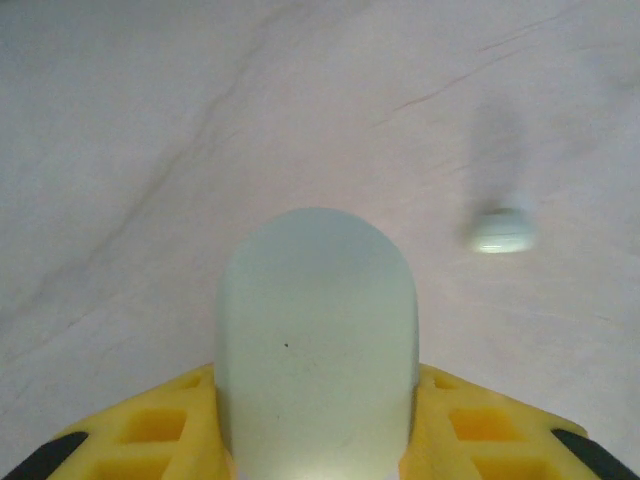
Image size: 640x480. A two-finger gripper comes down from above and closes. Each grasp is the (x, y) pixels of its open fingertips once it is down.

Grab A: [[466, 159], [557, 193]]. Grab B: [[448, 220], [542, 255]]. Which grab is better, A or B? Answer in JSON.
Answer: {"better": "B", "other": "misses"}

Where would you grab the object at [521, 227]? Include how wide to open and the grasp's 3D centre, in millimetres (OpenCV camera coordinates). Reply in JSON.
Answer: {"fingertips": [[449, 173], [548, 294]], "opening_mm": 58, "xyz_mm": [69, -3, 146]}

